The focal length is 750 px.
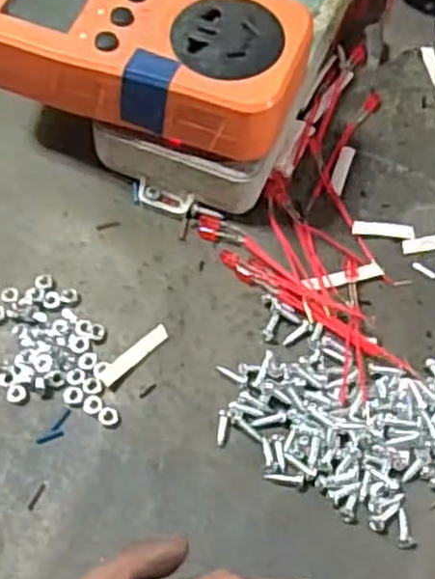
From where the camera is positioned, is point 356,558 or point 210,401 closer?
point 356,558

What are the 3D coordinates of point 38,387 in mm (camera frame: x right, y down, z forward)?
(-69, 38, 286)

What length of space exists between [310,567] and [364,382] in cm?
7.2

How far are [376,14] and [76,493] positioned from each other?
0.29 m

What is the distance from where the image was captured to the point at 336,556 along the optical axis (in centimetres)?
26.0

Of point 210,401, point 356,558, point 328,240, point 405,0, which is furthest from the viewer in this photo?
point 405,0

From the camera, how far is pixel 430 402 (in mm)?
289

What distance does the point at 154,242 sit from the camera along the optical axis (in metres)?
0.32

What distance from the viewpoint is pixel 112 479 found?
0.889ft

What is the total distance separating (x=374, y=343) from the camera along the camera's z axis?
0.974ft

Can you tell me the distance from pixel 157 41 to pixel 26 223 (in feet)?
0.32

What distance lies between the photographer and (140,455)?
0.904 ft

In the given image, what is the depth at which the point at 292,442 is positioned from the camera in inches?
10.90

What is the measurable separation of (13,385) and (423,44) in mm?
269

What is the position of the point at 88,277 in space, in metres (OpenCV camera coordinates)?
(-0.054, -0.005, 0.314)

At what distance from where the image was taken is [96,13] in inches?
11.63

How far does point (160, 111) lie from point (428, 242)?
13.0 cm

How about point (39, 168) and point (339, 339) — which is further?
point (39, 168)

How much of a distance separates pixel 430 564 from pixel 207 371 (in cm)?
10.7

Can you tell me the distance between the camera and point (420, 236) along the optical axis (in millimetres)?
331

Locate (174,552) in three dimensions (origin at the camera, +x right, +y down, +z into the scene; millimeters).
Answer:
(-13, 80, 225)

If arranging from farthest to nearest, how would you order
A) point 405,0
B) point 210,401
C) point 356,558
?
point 405,0
point 210,401
point 356,558

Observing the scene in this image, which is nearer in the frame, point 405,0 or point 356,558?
point 356,558
